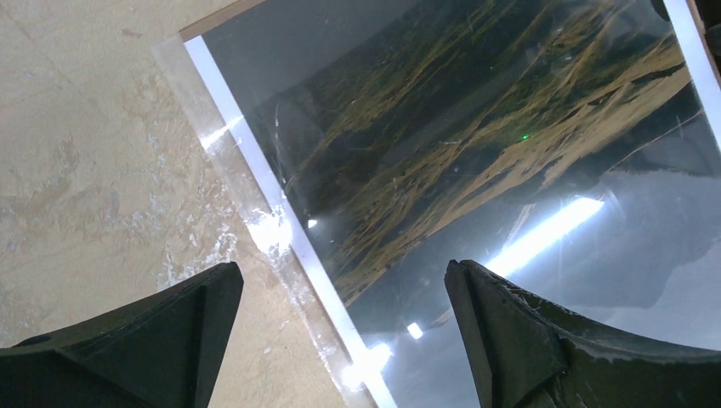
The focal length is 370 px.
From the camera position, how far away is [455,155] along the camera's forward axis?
241 millimetres

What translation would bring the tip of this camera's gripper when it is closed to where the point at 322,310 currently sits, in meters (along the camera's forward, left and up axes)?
(0.104, 0.022, -0.046)

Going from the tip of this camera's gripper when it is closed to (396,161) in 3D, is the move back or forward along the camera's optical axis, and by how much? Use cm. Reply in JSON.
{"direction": "forward", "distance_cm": 9.3}

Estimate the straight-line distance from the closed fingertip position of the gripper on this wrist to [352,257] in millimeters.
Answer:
100

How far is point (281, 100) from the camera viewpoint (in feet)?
0.774

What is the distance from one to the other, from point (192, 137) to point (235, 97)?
0.039m

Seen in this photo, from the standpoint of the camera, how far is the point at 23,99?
0.772 feet

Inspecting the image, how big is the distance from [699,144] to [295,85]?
10.73 inches

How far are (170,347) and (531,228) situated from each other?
0.225 meters

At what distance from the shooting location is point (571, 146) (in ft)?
0.792

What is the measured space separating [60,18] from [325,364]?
0.285 meters

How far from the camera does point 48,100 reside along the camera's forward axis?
0.236 m

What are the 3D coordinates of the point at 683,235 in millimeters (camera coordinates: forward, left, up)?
(250, -220, -20)

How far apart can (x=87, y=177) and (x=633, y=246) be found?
1.226 feet

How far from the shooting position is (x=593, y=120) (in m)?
0.240

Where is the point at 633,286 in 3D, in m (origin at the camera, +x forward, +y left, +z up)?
(0.253, -0.188, -0.056)

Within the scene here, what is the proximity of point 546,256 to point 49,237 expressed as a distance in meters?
0.339

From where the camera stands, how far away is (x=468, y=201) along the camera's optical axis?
244 mm

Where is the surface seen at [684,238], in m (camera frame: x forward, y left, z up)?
(0.250, -0.220, -0.021)

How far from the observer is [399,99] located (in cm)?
23.6

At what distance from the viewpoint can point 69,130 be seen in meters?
0.238

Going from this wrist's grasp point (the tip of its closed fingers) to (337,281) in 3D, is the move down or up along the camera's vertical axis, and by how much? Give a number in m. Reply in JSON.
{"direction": "down", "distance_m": 0.026}
